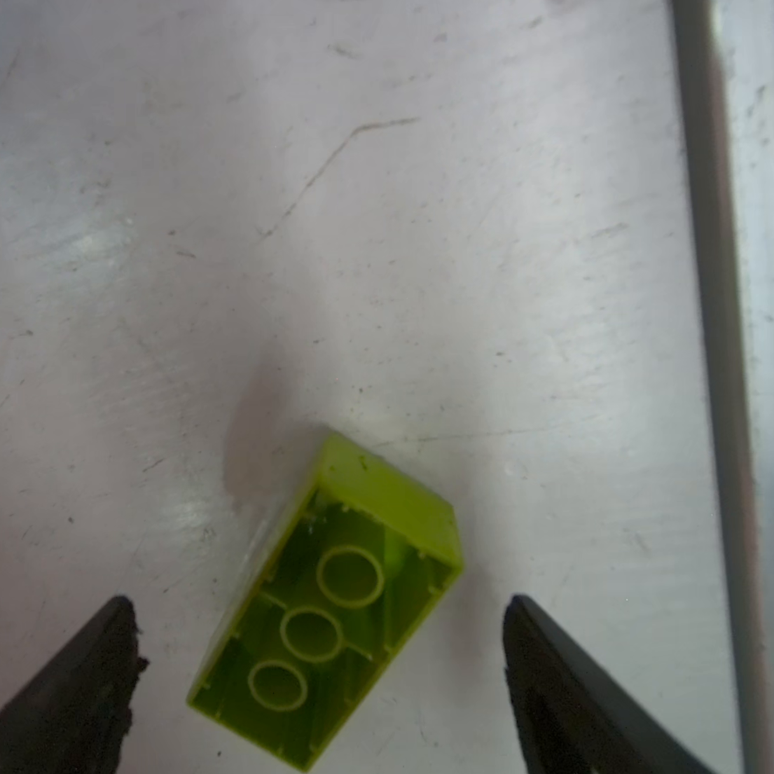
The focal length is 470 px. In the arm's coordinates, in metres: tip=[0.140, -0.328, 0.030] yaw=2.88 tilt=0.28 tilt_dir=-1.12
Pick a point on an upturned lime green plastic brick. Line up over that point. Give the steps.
Upturned lime green plastic brick: at (330, 595)
Where the gripper would land: (317, 624)
Gap right in the image ≈ 0.003 m
Gap up in the image ≈ 0.008 m
Image right, in the arm's axes = (cos(yaw), sin(yaw)) = (cos(2.88), sin(2.88)) = (-0.966, 0.259)
Image up, in the arm's axes = (-sin(yaw), cos(yaw)) = (-0.259, -0.966)
Move = gap right × image right + gap up × image up = 0.003 × (-0.966, 0.259) + 0.008 × (-0.259, -0.966) = (-0.005, -0.007) m
Goal = tip + move = (0.140, -0.328) + (-0.005, -0.007) = (0.135, -0.335) m
Length of the move = √((-0.005)² + (-0.007)²) = 0.009 m
Lined up before the move (within 0.02 m)? 0.009 < 0.02, so yes
